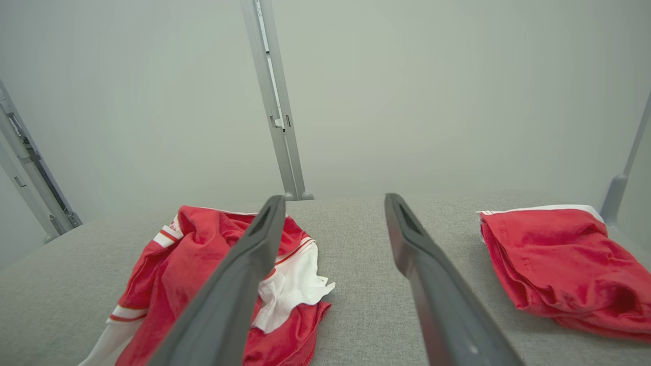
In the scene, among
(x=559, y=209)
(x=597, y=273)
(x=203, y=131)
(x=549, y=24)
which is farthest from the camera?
(x=203, y=131)

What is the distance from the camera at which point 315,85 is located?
0.71m

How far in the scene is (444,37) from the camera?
62.2cm

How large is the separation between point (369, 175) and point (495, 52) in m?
0.46

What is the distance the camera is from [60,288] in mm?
356

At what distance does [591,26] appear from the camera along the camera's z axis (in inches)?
22.20

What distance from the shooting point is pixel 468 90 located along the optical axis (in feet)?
2.17

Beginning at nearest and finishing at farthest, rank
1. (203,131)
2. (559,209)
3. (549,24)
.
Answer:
(559,209) → (549,24) → (203,131)

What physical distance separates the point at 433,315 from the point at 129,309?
24.5 cm

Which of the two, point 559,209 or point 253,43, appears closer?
point 559,209

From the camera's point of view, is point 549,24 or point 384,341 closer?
point 384,341

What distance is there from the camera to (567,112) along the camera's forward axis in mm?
645

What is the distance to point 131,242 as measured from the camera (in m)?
0.45

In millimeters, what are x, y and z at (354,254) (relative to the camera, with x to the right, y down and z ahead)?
(40, 99, 339)

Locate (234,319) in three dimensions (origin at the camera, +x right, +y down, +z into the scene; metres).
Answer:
(-0.022, 0.034, 0.061)

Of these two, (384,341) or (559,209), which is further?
(559,209)

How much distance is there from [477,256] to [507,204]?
17.4 centimetres

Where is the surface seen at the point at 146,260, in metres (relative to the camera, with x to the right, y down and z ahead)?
(-0.157, 0.070, 0.216)

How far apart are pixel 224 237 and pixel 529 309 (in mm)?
262

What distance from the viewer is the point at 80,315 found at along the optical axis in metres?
0.30

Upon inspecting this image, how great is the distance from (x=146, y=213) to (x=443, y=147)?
799 mm

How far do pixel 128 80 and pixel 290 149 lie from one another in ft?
1.87

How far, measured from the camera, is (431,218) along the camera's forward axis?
0.40m
